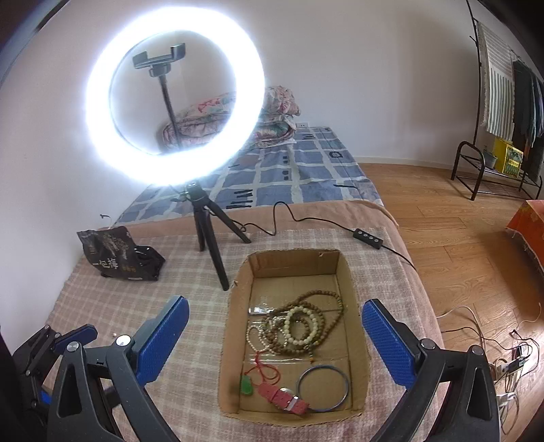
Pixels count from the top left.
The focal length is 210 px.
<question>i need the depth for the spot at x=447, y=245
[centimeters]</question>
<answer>77.9 cm</answer>
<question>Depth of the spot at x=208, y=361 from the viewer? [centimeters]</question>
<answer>27.5 cm</answer>
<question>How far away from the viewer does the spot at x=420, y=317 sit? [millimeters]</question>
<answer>273 mm</answer>
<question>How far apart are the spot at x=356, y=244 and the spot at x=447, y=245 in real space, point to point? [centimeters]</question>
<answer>78.0 cm</answer>
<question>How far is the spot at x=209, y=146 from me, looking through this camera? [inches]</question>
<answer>10.3 in</answer>
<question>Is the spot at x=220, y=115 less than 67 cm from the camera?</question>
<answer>no</answer>
